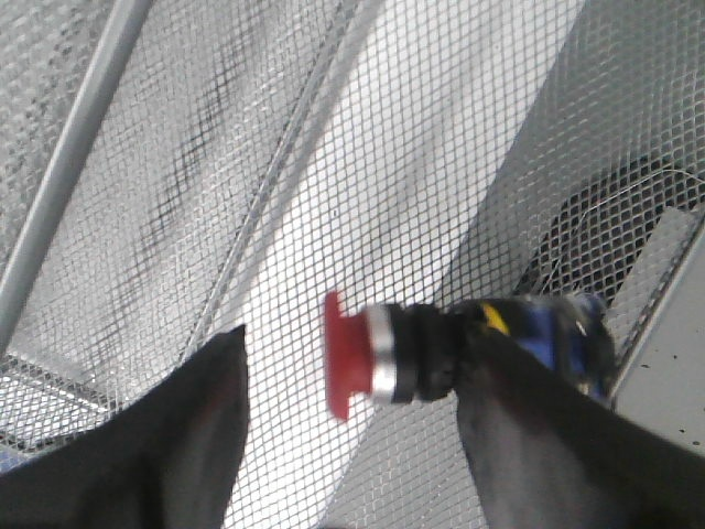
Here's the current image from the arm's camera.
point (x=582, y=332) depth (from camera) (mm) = 157
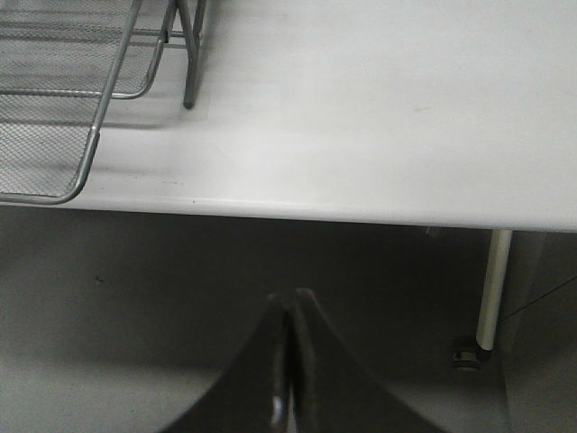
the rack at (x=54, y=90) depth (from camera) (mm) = 430
